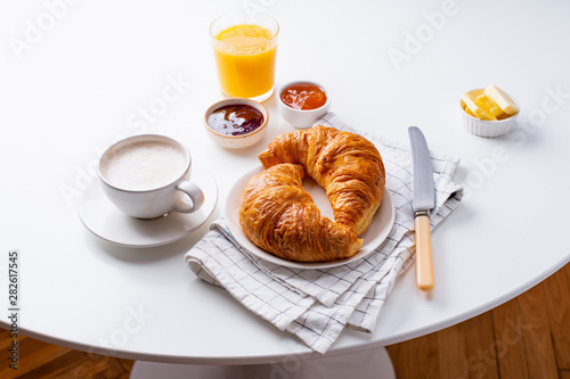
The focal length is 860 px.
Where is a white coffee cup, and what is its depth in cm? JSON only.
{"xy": [148, 176], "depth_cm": 95.1}
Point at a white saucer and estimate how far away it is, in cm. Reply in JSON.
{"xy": [145, 228], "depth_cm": 96.5}
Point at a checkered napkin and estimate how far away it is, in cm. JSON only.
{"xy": [331, 286], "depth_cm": 90.0}
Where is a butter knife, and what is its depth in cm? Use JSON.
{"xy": [422, 207], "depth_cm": 97.4}
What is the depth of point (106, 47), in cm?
129.1
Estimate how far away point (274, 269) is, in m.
0.92
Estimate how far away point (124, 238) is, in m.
0.95
